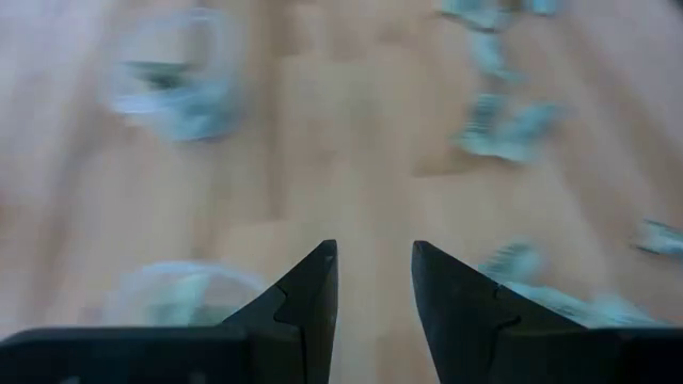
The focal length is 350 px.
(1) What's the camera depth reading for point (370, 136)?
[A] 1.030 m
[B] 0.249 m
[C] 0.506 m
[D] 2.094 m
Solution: B
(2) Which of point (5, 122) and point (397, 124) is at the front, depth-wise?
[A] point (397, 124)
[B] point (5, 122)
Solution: A
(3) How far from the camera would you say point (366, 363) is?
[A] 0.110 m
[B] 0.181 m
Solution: B
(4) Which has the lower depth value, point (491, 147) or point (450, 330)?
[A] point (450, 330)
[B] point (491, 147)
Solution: A
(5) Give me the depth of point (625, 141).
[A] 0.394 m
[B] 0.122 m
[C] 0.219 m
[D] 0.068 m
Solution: C
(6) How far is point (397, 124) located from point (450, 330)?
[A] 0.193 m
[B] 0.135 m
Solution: A
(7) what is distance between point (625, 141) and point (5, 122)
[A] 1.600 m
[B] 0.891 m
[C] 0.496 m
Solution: C
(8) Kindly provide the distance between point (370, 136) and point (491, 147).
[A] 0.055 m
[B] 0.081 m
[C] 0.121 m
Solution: B
